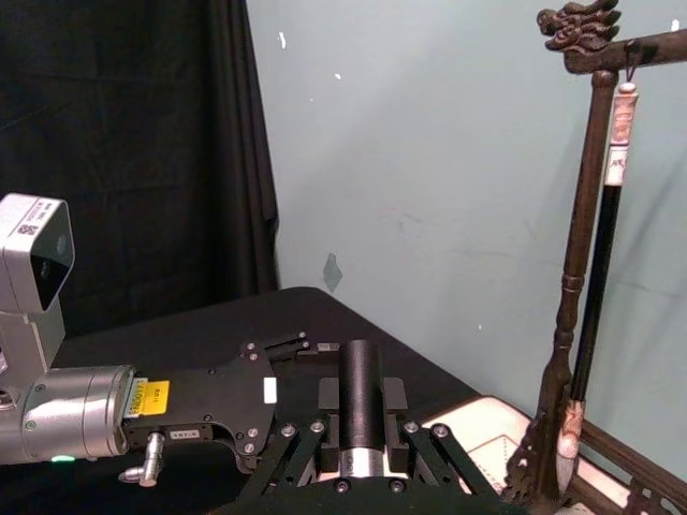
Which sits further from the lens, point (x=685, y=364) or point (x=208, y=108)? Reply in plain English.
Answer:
Comparing how far point (x=208, y=108) and point (x=685, y=364) are from the camera, the farther is point (x=208, y=108).
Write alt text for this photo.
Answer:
A robot gripper's view of a dark cylinder between its jaws, with another robot arm on the left and a brush hanging from a carved wooden stand on the right.
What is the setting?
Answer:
A black-covered table stands against a pale blue-green wall, with a black curtain on the left.
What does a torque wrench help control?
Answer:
How tightly a fastener is turned
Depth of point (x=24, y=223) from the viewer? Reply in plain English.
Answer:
Judging by eye, point (x=24, y=223) is 177 mm from the camera.
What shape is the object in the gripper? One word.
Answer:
Cylinder
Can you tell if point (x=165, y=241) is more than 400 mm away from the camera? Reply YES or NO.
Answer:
YES
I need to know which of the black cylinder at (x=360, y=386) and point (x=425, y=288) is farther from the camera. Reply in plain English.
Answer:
Seen from the camera, of the black cylinder at (x=360, y=386) and point (x=425, y=288) the further one is point (x=425, y=288).
